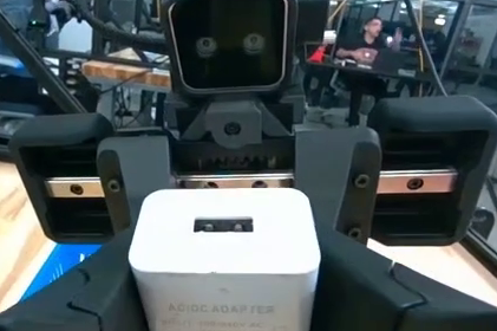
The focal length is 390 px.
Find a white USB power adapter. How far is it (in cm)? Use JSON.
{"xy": [223, 257], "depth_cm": 7.3}
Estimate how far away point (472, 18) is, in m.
4.034
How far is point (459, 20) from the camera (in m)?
4.076
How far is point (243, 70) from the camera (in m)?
0.148
